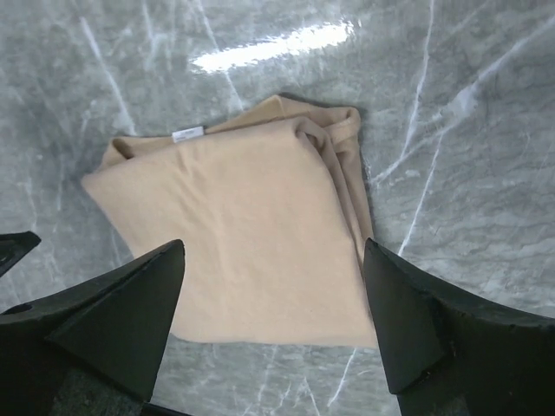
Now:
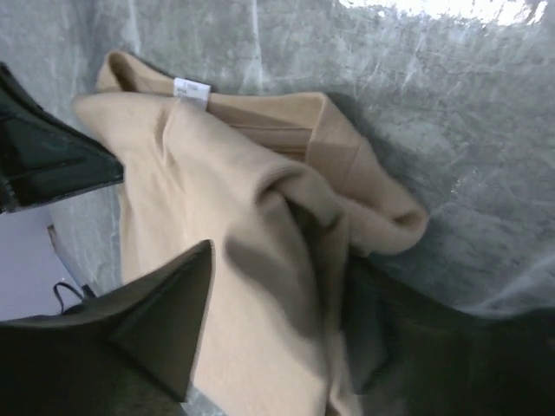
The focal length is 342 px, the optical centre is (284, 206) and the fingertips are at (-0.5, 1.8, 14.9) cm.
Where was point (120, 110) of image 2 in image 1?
[140, 166]
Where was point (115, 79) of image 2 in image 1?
[120, 154]
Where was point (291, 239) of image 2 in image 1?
[314, 152]
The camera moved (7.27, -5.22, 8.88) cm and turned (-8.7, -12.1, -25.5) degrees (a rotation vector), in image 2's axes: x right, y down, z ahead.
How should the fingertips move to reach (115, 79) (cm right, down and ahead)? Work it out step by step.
In image 1: (120, 154)
Lens distortion: small
Corrected for the turn = (120, 154) rotated by (8.7, 12.1, 25.5) degrees = (242, 56)
Parallax in x = 242 - 115 = 127 px
Pixels from centre = 242 - 284 = -42 px
Depth = (focal length · move right - pixels from centre · move ahead) / parallax = (342 · 7.27 - (-42) · 8.88) / 127 = (2486.34 - (-372.96)) / 127 = 2859.3 / 127 = 22.5 cm
Right of the camera ≈ -11.2 cm
Down from the camera ≈ -8.5 cm
From the fingertips = (right, down, depth) - fingertips = (-11.2, -8.5, 22.5) - (-0.5, 1.8, 14.9) = (-10.7, -10.3, 7.6) cm
Would closing now pinch that exact spot? no
